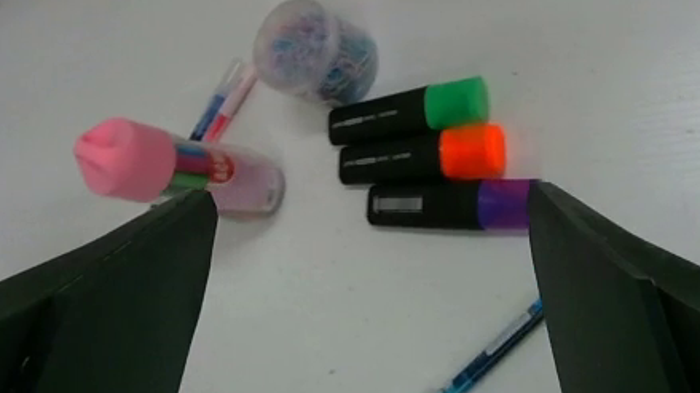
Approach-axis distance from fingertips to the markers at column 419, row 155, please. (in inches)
5.1
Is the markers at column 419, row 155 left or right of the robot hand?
right
